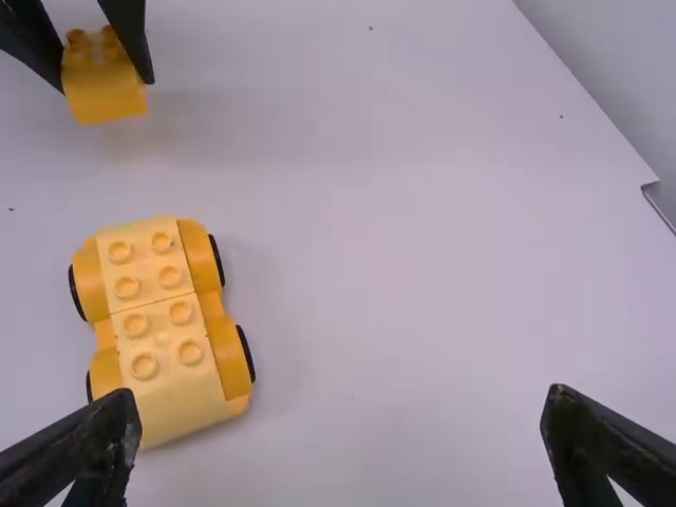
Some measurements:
- If this photo were printed on thin paper and held up to a light, would the black wheel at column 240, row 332 look to the right or left of the yellow plastic brick at column 104, row 90 when seen from the back?
[1] right
[2] left
- 2
- Would a robot be mistaken if it reported that the black wheel appears left of the yellow plastic brick at column 104, row 90 in the camera image?
[1] yes
[2] no
- 1
